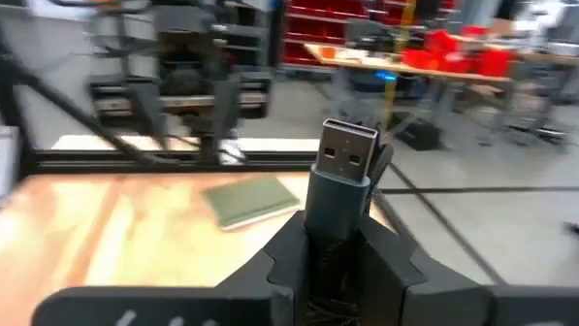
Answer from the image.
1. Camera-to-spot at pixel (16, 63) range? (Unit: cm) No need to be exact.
I'd estimate 54 centimeters.
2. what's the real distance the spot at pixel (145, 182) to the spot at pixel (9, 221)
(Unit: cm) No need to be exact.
22 centimeters
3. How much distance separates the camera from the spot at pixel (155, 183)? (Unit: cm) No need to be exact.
66 centimeters, roughly.
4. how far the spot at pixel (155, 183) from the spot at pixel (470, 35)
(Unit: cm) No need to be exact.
398 centimeters or so.
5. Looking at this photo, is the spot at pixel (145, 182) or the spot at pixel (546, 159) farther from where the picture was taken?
The spot at pixel (546, 159) lies farther out.
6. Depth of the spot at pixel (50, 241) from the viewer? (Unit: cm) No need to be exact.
The camera is 50 centimeters from the spot at pixel (50, 241).
